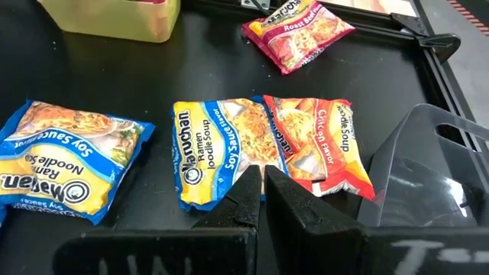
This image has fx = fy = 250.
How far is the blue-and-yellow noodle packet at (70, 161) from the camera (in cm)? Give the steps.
Real size ≈ 10.6 cm
Opposite edges: (60, 213), (80, 110)
Size in pixels = √((80 - 60)² + (213 - 110)²) = 105 px
Distance = focal length · real size / size in pixels = 250 · 10.6 / 105 = 25.2 cm
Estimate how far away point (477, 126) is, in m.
0.250
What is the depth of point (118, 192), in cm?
25.5
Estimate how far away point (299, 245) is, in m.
0.063
